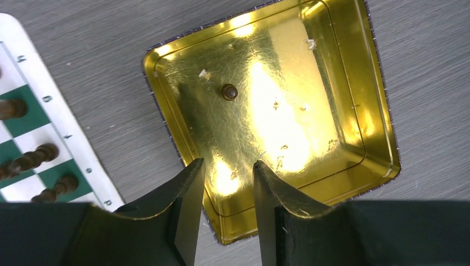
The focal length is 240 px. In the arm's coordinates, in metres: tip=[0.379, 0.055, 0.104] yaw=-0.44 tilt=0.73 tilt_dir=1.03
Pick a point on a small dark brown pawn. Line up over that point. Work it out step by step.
Small dark brown pawn: pixel (14, 109)
Spot straight below the gripper: (220, 141)
Gap right in the picture ~ -0.171 m
Gap up in the picture ~ 0.034 m
Picture right, in the arm's axes = (cos(yaw), sin(yaw)) = (cos(-0.44), sin(-0.44)) = (0.905, -0.426)
Picture up, in the arm's axes = (-sin(yaw), cos(yaw)) = (0.426, 0.905)
Move = gap right * picture right + gap up * picture up = -0.171 * (0.905, -0.426) + 0.034 * (0.426, 0.905) = (-0.140, 0.104) m
Target = tip + move = (0.379, 0.055) + (-0.140, 0.104) = (0.239, 0.159) m
Distance to move = sqrt((-0.140)**2 + 0.104**2) = 0.174 m
Lined up already (within 0.02 m)? 0.174 >= 0.02, so no
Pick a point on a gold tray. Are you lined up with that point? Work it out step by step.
Gold tray: pixel (304, 121)
Spot straight below the gripper: (220, 141)
Gap right in the picture ~ 0.084 m
Gap up in the picture ~ 0.019 m
Picture right, in the arm's axes = (cos(yaw), sin(yaw)) = (cos(-0.44), sin(-0.44)) = (0.905, -0.426)
Picture up, in the arm's axes = (-sin(yaw), cos(yaw)) = (0.426, 0.905)
Move = gap right * picture right + gap up * picture up = 0.084 * (0.905, -0.426) + 0.019 * (0.426, 0.905) = (0.084, -0.019) m
Target = tip + move = (0.379, 0.055) + (0.084, -0.019) = (0.463, 0.036) m
Distance to move = sqrt(0.084**2 + (-0.019)**2) = 0.086 m
Lined up (within 0.02 m)? 0.086 >= 0.02, so no
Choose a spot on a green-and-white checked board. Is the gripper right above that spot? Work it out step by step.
Green-and-white checked board: pixel (47, 124)
Spot straight below the gripper: (220, 141)
Gap right in the picture ~ -0.156 m
Gap up in the picture ~ 0.018 m
Picture right, in the arm's axes = (cos(yaw), sin(yaw)) = (cos(-0.44), sin(-0.44)) = (0.905, -0.426)
Picture up, in the arm's axes = (-sin(yaw), cos(yaw)) = (0.426, 0.905)
Move = gap right * picture right + gap up * picture up = -0.156 * (0.905, -0.426) + 0.018 * (0.426, 0.905) = (-0.134, 0.083) m
Target = tip + move = (0.379, 0.055) + (-0.134, 0.083) = (0.245, 0.138) m
Distance to move = sqrt((-0.134)**2 + 0.083**2) = 0.158 m
Lined up (within 0.02 m)? 0.158 >= 0.02, so no
